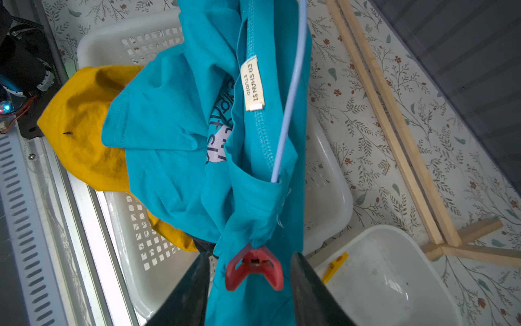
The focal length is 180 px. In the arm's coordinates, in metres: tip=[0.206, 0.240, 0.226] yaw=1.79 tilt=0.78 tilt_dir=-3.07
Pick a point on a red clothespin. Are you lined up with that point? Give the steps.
Red clothespin: at (254, 267)
Going straight down, the gripper lands at: (250, 258)
Gap right in the image ≈ 0.003 m
Gap up in the image ≈ -0.005 m
Image right, in the arm's axes = (cos(yaw), sin(yaw)) = (cos(1.79), sin(1.79)) = (-0.217, 0.976)
Image up, in the arm's axes = (-sin(yaw), cos(yaw)) = (-0.976, -0.217)
Move = gap right · image right + gap up · image up = 0.003 · (-0.217, 0.976) + (-0.005) · (-0.976, -0.217) = (0.004, 0.004) m
New position = tip + move = (0.206, 0.240) + (0.004, 0.004) = (0.210, 0.244) m
Length of the move = √(0.004² + 0.004²) = 0.006 m
Lined up (within 0.02 m)? 0.006 < 0.02, so yes
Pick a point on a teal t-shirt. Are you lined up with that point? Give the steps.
Teal t-shirt: at (174, 112)
Going straight down, the gripper lands at: (250, 258)
Gap right in the image ≈ -0.065 m
Gap up in the image ≈ 0.106 m
Image right, in the arm's axes = (cos(yaw), sin(yaw)) = (cos(1.79), sin(1.79)) = (-0.217, 0.976)
Image up, in the arm's axes = (-sin(yaw), cos(yaw)) = (-0.976, -0.217)
Move = gap right · image right + gap up · image up = -0.065 · (-0.217, 0.976) + 0.106 · (-0.976, -0.217) = (-0.089, -0.086) m
New position = tip + move = (0.206, 0.240) + (-0.089, -0.086) = (0.117, 0.154) m
Length of the move = √((-0.089)² + (-0.086)²) = 0.124 m
Lined up (within 0.02 m)? 0.124 ≥ 0.02, so no
